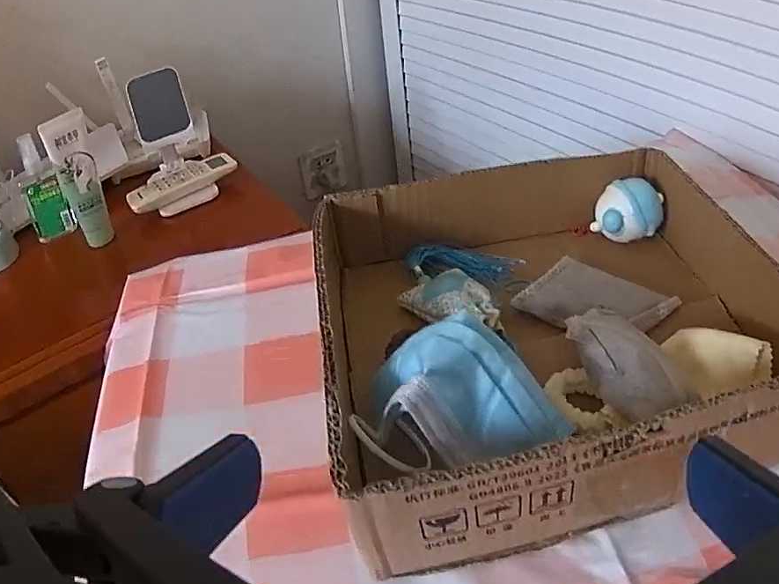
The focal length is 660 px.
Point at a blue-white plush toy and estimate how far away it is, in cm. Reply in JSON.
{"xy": [630, 205], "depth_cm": 45.2}
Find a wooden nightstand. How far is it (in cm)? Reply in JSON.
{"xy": [14, 344], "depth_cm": 52.3}
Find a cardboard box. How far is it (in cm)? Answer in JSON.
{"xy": [435, 519], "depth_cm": 26.3}
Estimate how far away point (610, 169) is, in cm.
47.8
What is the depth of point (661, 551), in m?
0.297
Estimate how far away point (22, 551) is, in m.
0.065
